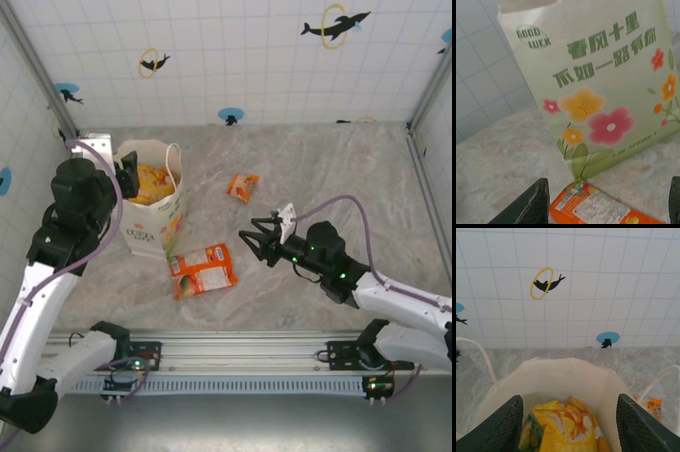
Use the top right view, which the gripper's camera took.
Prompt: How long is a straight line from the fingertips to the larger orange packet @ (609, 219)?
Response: 22.3 cm from the fingertips.

